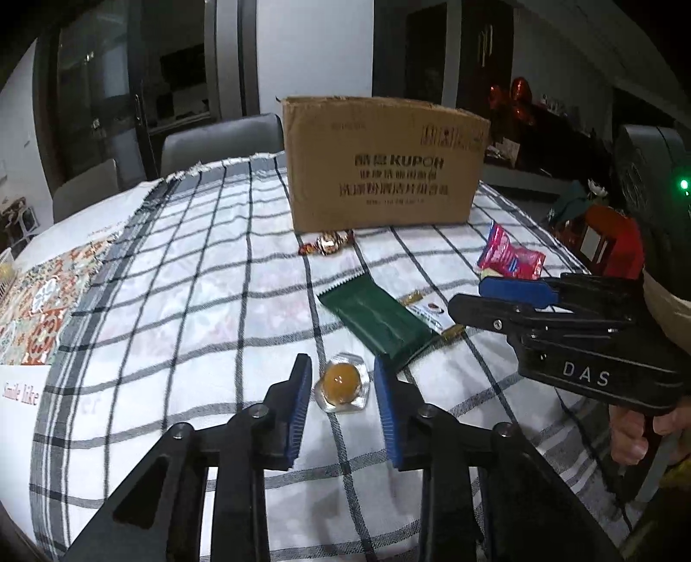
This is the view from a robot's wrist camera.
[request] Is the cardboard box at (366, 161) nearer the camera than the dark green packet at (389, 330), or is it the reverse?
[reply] The dark green packet
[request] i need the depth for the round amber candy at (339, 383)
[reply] 15.8 cm
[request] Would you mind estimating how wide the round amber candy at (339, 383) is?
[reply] 2.3 cm
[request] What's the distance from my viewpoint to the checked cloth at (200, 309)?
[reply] 21.8 cm
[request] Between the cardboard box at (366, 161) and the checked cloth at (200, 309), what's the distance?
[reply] 21.6 cm
